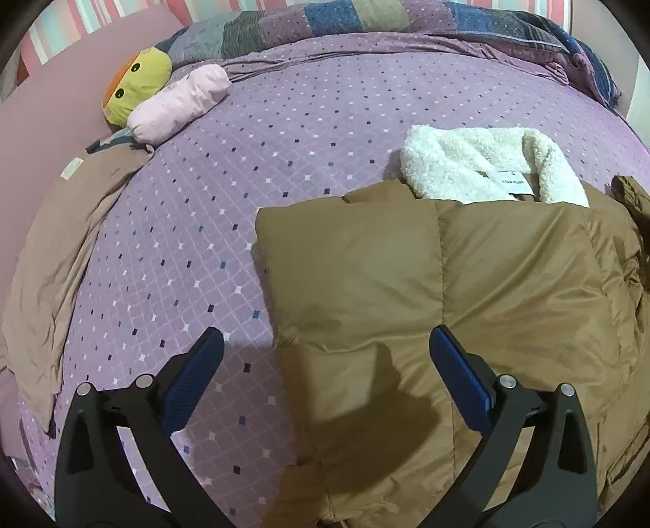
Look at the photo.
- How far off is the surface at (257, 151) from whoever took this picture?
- Looks like 0.345 metres.
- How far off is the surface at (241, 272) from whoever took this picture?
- Looks like 0.249 metres.
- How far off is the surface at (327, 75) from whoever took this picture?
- Looks like 0.483 metres.
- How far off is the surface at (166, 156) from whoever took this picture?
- Looks like 0.428 metres.
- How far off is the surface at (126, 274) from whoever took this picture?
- Looks like 0.282 metres.
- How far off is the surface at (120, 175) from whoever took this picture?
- Looks like 0.402 metres.
